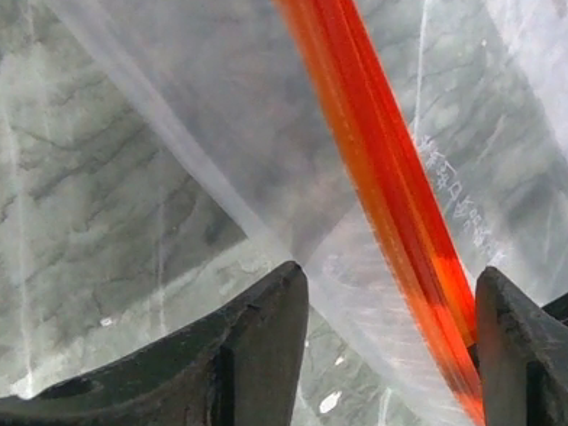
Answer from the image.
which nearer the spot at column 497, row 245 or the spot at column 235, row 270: spot at column 235, row 270
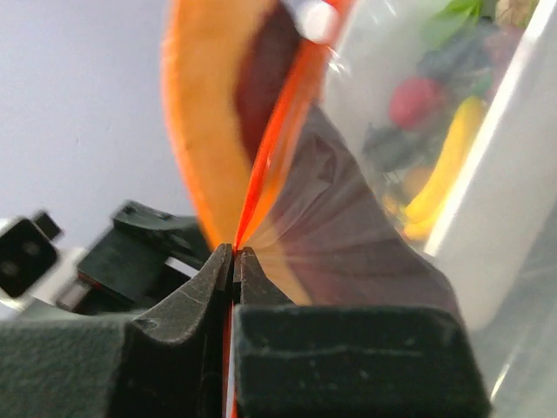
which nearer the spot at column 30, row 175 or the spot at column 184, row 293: spot at column 184, row 293
